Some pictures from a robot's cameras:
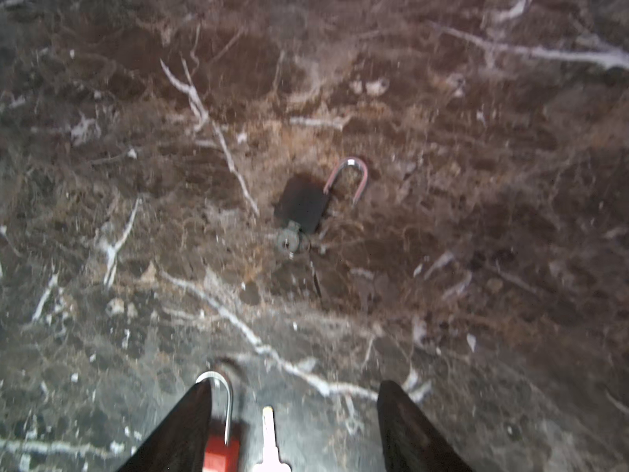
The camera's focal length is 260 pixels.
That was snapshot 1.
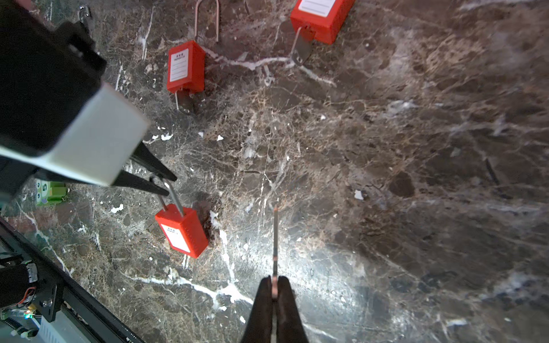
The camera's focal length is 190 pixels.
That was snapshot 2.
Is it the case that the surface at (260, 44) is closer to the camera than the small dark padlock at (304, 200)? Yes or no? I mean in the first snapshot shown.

no

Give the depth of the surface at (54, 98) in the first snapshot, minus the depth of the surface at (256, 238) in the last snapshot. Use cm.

5.4

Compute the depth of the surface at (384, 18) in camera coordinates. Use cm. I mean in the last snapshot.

15.2

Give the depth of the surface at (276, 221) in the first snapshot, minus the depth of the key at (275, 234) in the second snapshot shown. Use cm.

2.8

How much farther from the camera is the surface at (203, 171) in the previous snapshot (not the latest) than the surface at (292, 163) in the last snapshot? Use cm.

3.4

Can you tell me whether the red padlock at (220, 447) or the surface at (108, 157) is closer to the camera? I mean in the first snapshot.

red padlock at (220, 447)

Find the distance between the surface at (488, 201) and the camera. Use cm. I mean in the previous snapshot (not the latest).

18.5

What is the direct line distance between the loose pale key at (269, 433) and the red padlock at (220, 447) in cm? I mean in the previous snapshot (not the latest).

3.2

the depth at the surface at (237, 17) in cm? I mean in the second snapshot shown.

21.1

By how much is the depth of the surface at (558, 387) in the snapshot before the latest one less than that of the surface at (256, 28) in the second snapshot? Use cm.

3.8

